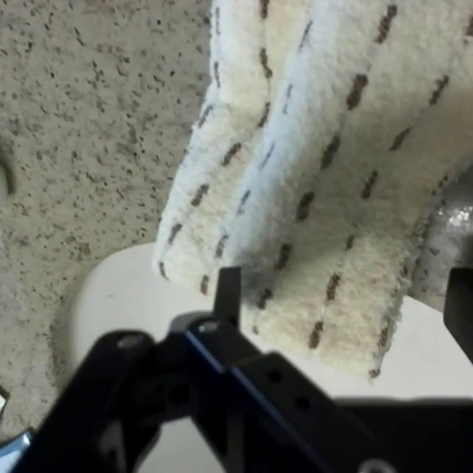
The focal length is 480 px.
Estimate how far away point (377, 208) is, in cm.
14.9
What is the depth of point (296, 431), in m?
0.08
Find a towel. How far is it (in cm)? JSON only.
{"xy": [364, 92], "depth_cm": 13.6}
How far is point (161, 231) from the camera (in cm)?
18.7
